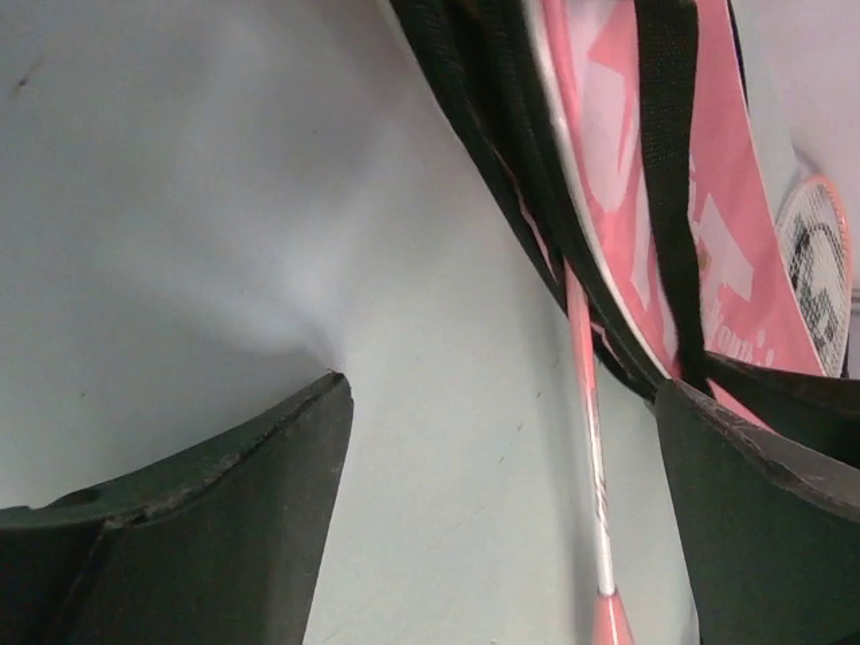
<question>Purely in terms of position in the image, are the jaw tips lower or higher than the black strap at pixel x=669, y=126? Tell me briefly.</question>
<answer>In the image, the jaw tips appear lower than the black strap at pixel x=669, y=126.</answer>
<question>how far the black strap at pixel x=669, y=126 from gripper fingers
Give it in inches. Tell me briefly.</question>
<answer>6.2 inches in a straight line.</answer>
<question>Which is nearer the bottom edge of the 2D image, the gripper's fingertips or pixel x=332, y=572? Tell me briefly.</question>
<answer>Pixel x=332, y=572 is closer to the bottom edge than the gripper's fingertips.</answer>
